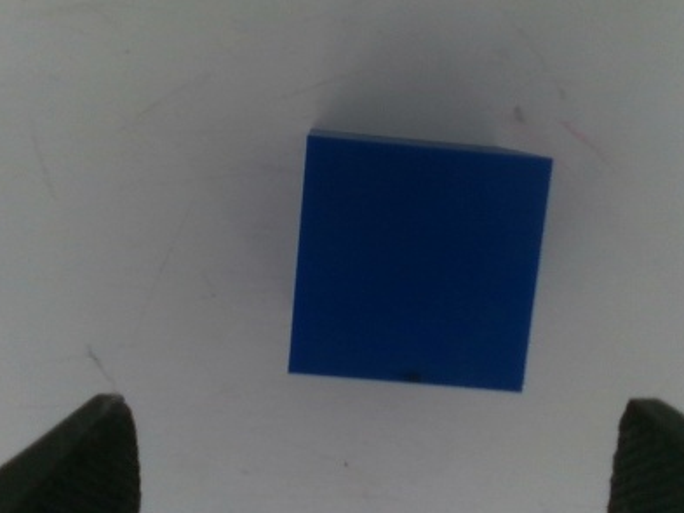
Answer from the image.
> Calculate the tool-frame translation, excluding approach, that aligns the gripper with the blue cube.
1.1 cm right and 0.9 cm up
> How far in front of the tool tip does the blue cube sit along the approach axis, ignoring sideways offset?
Around 5.4 cm
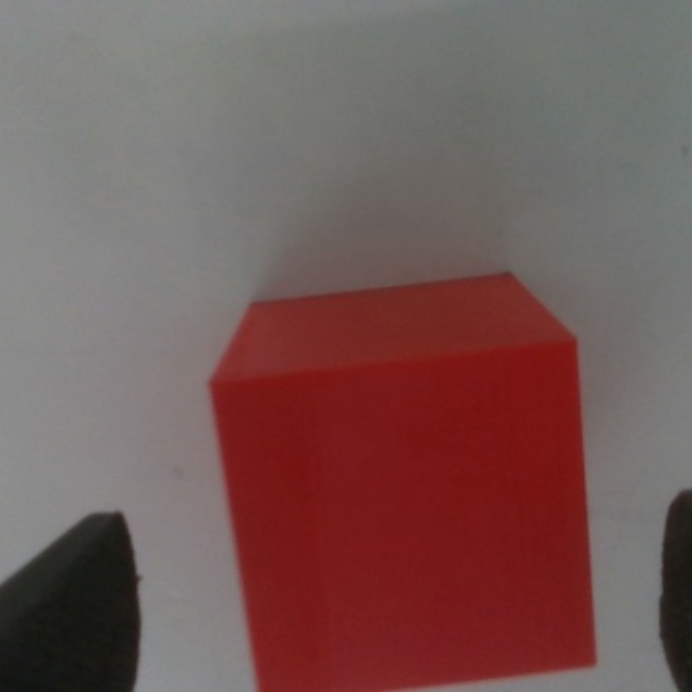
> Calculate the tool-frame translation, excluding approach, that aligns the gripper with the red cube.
0.1 cm left and 1.1 cm up
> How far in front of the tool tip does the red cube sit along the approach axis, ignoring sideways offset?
Around 0.7 cm
